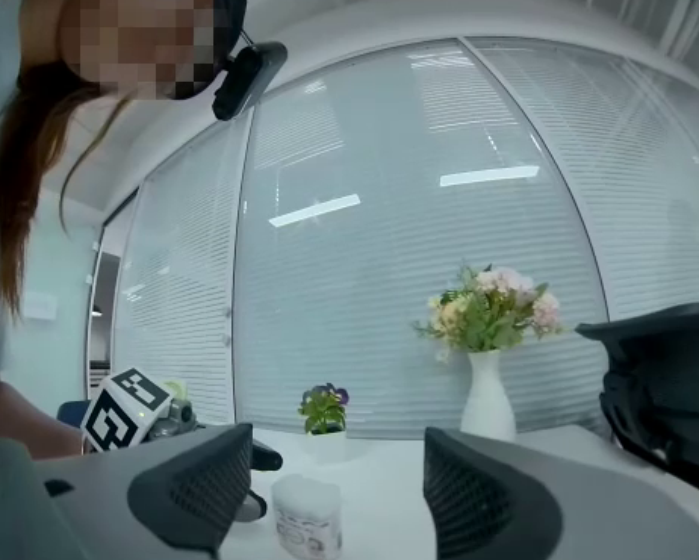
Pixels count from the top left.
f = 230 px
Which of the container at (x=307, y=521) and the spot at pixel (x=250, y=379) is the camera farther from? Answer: the spot at pixel (x=250, y=379)
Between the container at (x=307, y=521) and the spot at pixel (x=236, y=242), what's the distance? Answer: 0.813m
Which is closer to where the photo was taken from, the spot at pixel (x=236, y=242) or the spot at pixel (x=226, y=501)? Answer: the spot at pixel (x=226, y=501)
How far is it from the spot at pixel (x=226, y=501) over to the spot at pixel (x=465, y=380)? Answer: 0.528m
